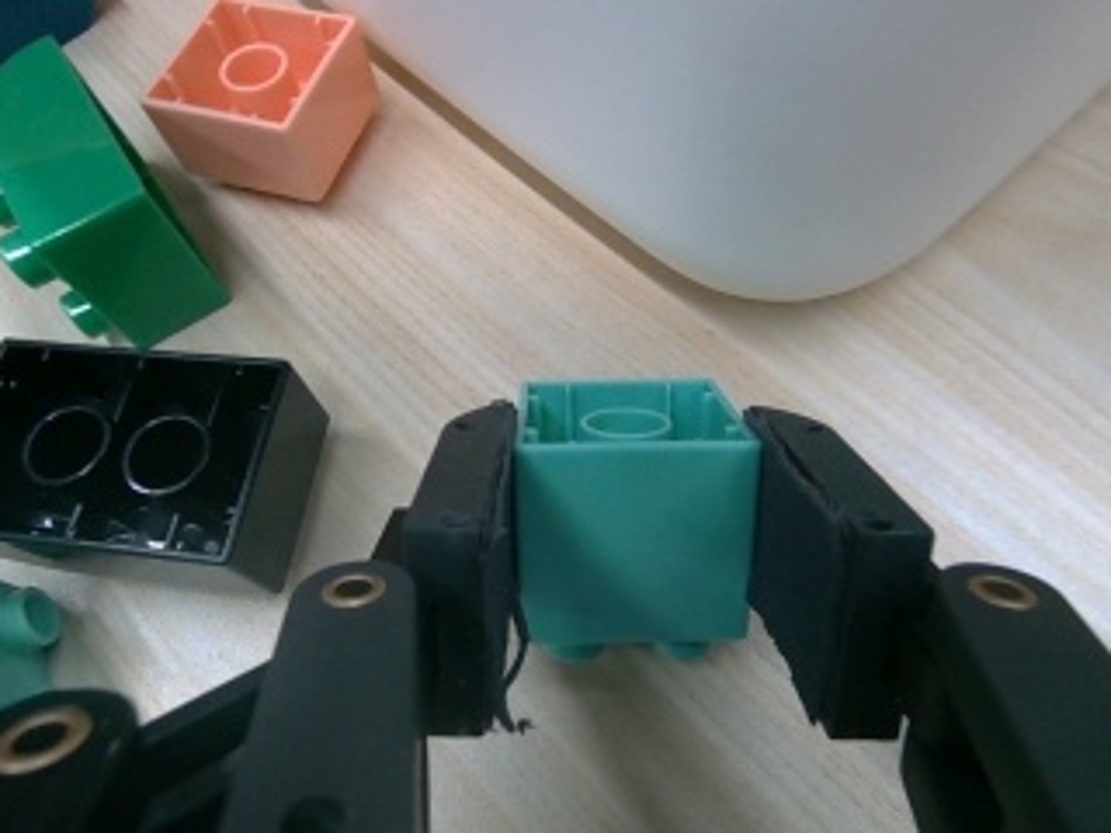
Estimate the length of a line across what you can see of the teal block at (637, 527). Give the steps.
True span ≈ 3.3 cm
Endpoints: (634, 384), (641, 640)
Apparent span = √((641 - 634)² + (640 - 384)²) = 256 px
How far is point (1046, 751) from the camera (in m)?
0.049
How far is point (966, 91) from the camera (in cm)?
8.9
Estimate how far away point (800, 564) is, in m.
0.077
